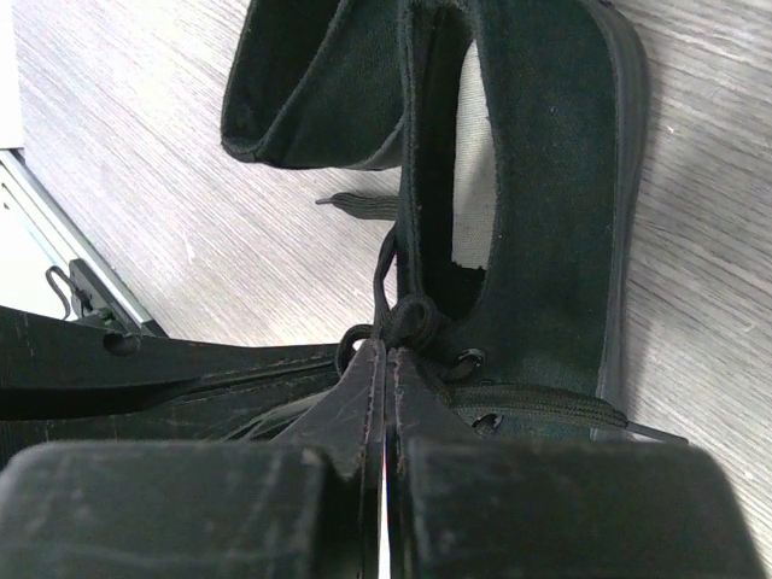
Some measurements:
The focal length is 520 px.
How far do the arm's fingertips sit from the shoe near (513, 325)?
0.039 metres

